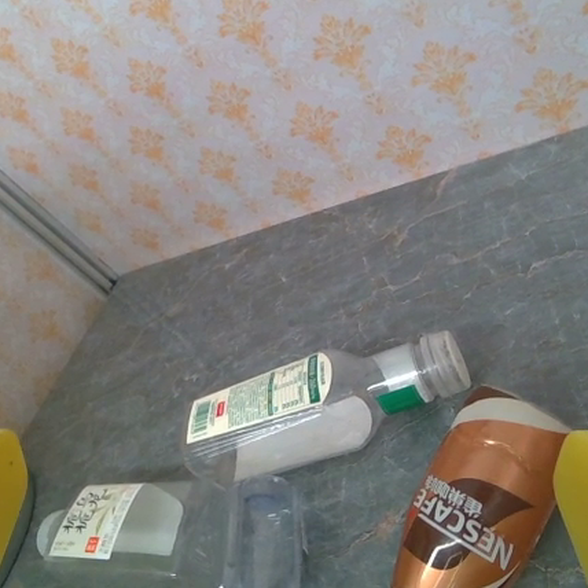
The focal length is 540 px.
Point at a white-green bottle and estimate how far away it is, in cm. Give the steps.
Position in the image: (315, 408)
Edge pixels: (184, 452), (462, 359)
Size in the image = sqrt((462 - 184)^2 + (452 - 359)^2) = 293 px
Actual size: about 20.1 cm
Distance from the camera = focal length * actual size / size in the image = 540 * 20.1 / 293 = 37.0 cm
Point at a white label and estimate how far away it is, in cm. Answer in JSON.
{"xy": [293, 388], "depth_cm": 36.0}
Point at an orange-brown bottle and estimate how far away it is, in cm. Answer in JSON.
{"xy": [482, 504], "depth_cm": 24.7}
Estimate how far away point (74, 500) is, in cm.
44.5
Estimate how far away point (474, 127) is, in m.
0.502
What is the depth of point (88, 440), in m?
0.587
